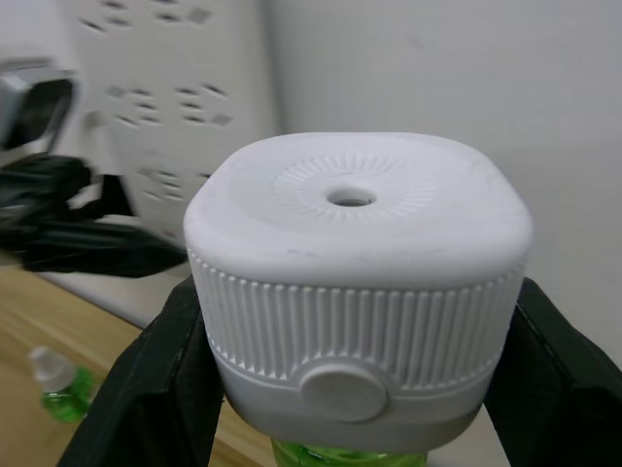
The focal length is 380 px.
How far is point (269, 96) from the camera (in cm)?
16.4
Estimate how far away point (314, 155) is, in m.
0.084
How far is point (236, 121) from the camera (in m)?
0.161
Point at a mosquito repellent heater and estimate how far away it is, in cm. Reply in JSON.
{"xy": [359, 281], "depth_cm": 5.4}
